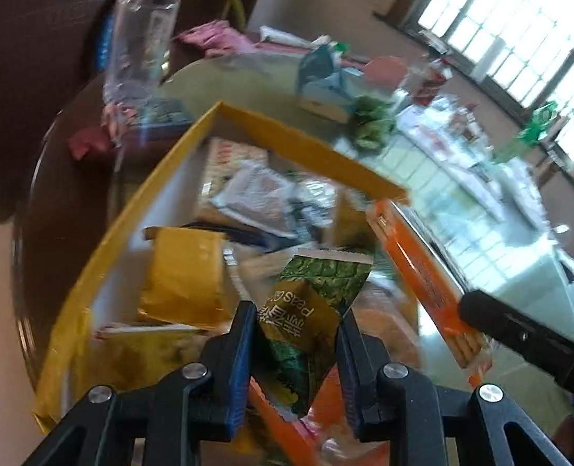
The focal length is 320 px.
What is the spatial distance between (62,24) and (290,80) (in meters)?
0.901

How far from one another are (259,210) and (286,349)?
0.565 ft

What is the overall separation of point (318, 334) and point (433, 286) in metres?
0.095

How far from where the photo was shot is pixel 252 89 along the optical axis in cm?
45.3

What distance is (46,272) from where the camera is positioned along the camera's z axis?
0.678 ft

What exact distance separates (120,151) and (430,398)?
320 mm

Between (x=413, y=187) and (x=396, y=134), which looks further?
(x=396, y=134)

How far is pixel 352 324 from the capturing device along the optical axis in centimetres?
10.3

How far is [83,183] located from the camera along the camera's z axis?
268mm

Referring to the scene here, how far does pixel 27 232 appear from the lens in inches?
8.49

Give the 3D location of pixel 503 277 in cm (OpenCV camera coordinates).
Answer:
(36.8, 7.7, 45.5)

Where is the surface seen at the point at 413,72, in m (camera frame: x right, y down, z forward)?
(0.355, -0.450, 0.774)

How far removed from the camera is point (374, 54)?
153.6 centimetres

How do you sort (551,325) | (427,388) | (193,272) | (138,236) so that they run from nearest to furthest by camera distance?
(427,388)
(193,272)
(138,236)
(551,325)

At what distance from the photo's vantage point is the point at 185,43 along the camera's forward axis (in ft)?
1.761

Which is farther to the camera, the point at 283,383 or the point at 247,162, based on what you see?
the point at 247,162

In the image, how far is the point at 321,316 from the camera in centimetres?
10.3

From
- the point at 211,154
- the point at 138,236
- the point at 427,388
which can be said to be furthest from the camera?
the point at 211,154

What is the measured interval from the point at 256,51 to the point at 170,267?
20.90 inches

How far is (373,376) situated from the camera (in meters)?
0.079

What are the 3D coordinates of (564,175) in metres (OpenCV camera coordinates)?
(1.506, -0.303, 1.239)

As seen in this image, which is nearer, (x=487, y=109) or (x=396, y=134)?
(x=396, y=134)

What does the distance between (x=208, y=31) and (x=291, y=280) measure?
0.623 metres
